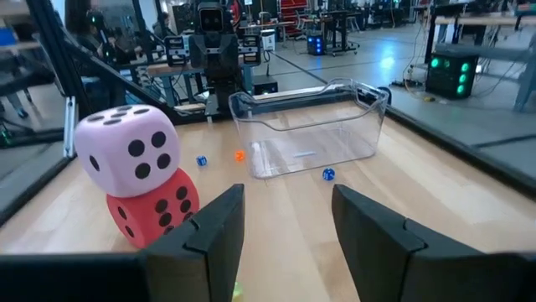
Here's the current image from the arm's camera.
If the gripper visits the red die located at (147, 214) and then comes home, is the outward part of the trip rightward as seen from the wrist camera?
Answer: no
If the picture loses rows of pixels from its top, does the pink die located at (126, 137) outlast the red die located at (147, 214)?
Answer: no
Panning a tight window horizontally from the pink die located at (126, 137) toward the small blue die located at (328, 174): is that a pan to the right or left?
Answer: right
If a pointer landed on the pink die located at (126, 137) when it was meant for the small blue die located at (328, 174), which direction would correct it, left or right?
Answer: right
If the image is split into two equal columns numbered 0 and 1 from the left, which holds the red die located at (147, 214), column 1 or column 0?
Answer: column 0
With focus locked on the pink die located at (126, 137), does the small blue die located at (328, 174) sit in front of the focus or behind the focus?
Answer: behind the focus
